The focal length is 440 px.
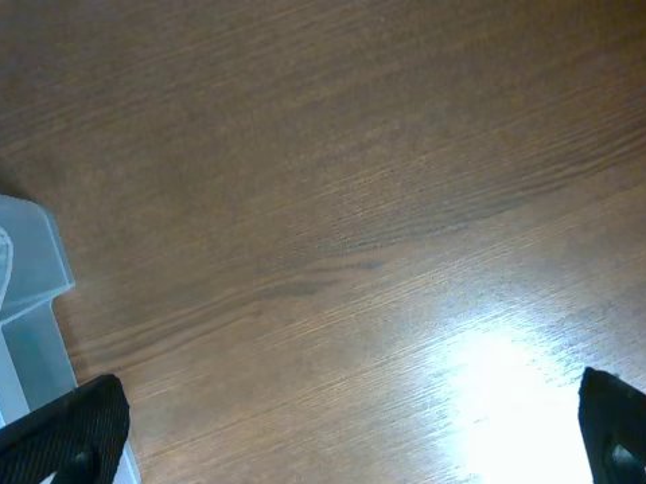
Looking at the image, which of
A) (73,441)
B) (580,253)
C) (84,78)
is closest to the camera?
(73,441)

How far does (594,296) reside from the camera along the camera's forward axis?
1.146 ft

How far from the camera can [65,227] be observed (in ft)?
1.048

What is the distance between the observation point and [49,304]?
1.051 feet

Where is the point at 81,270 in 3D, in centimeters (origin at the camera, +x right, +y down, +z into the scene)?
(-17.6, 2.1, 32.2)

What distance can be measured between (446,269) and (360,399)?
12.2cm

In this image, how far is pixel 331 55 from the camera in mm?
326

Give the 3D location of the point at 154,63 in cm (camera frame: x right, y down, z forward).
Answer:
(-12.2, -12.9, 31.8)

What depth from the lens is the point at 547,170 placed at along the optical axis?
341 millimetres

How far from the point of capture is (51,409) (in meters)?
0.076

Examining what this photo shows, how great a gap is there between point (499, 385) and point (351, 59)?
28.1 centimetres

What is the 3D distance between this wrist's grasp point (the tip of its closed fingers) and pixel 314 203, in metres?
0.244

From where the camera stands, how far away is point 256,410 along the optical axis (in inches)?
13.22

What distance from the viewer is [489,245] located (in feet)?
1.119

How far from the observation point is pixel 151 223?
0.323 metres

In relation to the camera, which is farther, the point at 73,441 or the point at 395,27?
the point at 395,27

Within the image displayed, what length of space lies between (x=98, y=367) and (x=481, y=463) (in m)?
0.308

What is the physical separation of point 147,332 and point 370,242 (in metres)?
0.180

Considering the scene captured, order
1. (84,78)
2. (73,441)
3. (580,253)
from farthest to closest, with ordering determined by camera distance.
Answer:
(580,253) > (84,78) > (73,441)

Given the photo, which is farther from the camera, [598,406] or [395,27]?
[395,27]

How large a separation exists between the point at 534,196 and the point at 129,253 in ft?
1.030

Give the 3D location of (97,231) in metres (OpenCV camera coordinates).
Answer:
(-0.164, -0.007, 0.321)

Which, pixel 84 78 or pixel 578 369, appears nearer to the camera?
pixel 84 78

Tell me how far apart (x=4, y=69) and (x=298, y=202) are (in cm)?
22.6

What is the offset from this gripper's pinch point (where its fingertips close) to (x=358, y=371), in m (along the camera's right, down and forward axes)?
(0.026, 0.067, 0.244)

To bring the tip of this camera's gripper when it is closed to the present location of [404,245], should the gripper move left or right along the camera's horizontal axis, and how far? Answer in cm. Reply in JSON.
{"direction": "right", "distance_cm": 6.1}

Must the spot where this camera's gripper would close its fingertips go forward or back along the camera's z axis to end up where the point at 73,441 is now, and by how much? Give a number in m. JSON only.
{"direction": "back", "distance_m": 0.018}
